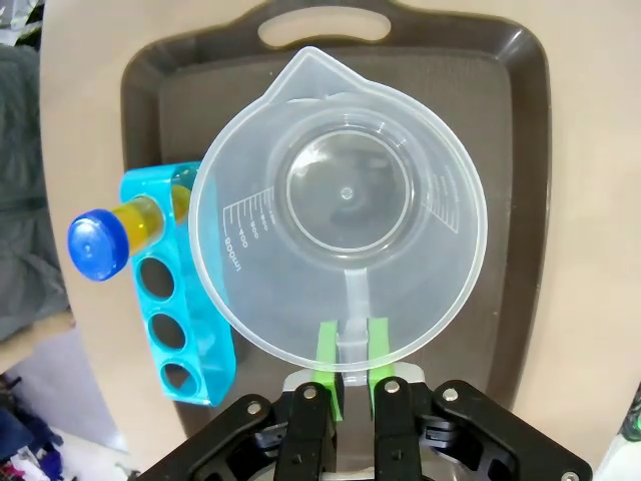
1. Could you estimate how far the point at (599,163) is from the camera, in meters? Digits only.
0.215
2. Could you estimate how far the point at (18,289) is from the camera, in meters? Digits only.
0.308
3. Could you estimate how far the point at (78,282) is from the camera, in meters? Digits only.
0.298
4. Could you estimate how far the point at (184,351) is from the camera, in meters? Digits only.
0.226
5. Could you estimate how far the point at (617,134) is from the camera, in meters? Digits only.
0.206
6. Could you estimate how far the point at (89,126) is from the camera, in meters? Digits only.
0.253
